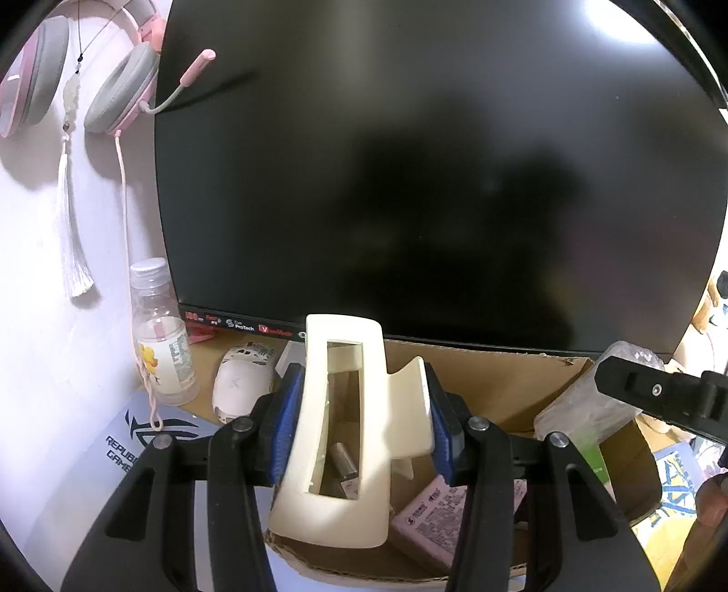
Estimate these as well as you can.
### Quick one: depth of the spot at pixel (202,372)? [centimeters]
I'd say 28.8 centimeters.

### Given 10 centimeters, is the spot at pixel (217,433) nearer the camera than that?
yes

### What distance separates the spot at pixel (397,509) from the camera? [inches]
Maybe 6.6 inches.

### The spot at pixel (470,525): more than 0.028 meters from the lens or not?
yes

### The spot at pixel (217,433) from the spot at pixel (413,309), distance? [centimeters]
approx 15.4 centimeters

